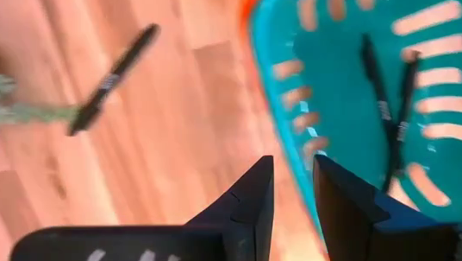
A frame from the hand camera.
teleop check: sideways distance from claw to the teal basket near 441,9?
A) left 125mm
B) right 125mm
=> B
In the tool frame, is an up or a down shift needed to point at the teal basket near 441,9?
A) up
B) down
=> A
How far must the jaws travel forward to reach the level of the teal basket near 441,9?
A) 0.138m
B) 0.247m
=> A
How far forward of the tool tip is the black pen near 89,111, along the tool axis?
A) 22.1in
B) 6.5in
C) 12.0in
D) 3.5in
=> B
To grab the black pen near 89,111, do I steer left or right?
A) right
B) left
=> B
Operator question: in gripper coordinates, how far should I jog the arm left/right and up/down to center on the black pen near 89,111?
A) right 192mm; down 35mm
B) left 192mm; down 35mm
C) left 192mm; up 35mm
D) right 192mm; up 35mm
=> B
